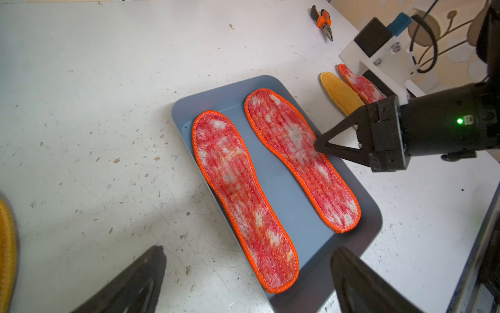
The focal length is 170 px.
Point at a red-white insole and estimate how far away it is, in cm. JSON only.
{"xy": [280, 126], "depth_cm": 28.7}
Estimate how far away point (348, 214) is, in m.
0.247
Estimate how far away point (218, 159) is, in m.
0.236
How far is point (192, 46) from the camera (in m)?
0.339
